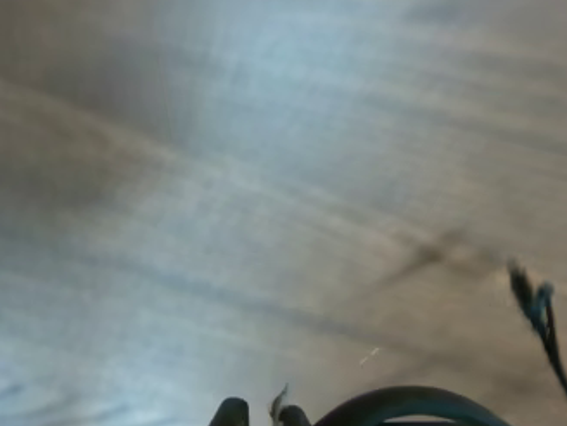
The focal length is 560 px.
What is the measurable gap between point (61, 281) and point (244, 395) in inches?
5.30

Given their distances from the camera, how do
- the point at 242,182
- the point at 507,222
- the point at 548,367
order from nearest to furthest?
1. the point at 242,182
2. the point at 507,222
3. the point at 548,367

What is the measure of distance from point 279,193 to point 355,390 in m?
0.148

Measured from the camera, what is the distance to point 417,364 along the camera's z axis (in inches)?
14.93

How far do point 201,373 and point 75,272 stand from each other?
99 mm

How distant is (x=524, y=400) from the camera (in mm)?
411

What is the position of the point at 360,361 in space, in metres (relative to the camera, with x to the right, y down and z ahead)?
(0.050, 0.097, 0.368)

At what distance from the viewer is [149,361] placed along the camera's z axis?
33.3 cm

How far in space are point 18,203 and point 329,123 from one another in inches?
6.80

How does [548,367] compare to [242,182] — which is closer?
[242,182]

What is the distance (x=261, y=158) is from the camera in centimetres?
31.4

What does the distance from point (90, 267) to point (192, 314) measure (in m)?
0.065

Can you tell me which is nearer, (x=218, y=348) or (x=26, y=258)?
(x=26, y=258)

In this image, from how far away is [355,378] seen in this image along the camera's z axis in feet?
1.216

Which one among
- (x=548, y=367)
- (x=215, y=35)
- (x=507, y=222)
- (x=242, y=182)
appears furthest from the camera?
(x=548, y=367)

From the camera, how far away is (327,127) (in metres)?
0.318

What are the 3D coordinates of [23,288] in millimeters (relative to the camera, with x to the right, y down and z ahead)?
(-143, 41, 303)

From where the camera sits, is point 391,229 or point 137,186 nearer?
point 137,186

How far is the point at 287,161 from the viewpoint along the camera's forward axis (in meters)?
0.318

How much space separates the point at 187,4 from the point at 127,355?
7.85 inches

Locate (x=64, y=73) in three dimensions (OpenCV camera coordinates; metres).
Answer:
(-0.109, -0.069, 0.279)

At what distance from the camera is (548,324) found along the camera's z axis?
39.5 cm

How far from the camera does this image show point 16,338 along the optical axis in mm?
310
